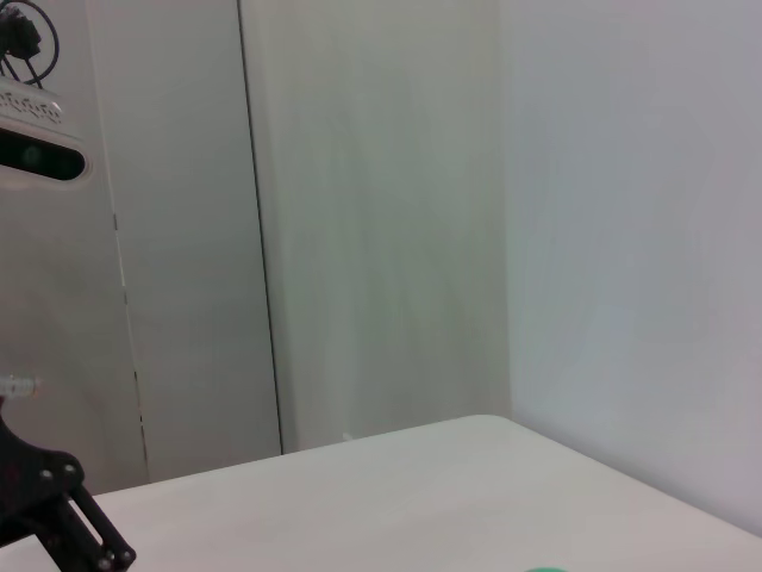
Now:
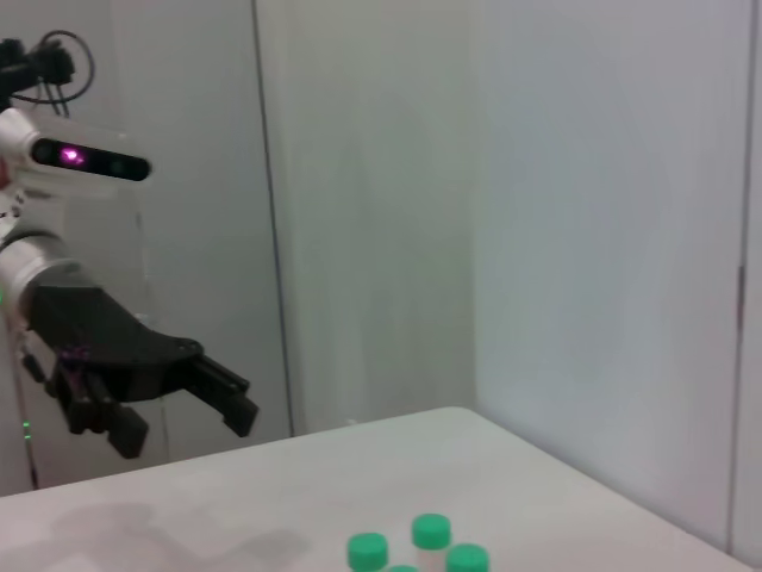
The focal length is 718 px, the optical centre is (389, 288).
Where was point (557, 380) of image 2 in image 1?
[627, 380]
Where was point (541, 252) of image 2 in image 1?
[603, 218]
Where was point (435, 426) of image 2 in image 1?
[464, 439]
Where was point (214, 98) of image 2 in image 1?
[195, 80]
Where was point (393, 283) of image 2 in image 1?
[400, 276]
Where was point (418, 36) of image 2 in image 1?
out of view
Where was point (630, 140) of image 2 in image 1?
[739, 57]
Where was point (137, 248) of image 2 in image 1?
[110, 246]
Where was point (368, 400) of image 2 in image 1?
[371, 412]
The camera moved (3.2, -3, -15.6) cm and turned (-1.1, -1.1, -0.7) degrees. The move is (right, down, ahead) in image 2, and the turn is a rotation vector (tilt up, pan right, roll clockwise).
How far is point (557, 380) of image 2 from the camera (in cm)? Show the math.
In image 1: (627, 380)
Lens distortion: small
With the camera's turn undone = (627, 380) rotated by (1.1, 1.1, 0.7) degrees = (641, 370)
Disparity in x = 641 - 557 = 84 px
Pixels from centre = 641 - 389 = 252 px
Depth = (focal length * move right - pixels from centre * move ahead) / disparity = (718 * 3.2 - 252 * (-15.6)) / 84 = (2297.6 - (-3931.2)) / 84 = 6228.8 / 84 = 74.2 cm
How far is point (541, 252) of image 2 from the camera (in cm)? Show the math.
In image 1: (603, 218)
Lens distortion: small
With the camera's turn undone = (603, 218) rotated by (1.1, 1.1, 0.7) degrees = (619, 206)
Disparity in x = 619 - 541 = 78 px
Pixels from centre = 619 - 389 = 230 px
Depth = (focal length * move right - pixels from centre * move ahead) / disparity = (718 * 3.2 - 230 * (-15.6)) / 78 = (2297.6 - (-3588)) / 78 = 5885.6 / 78 = 75.5 cm
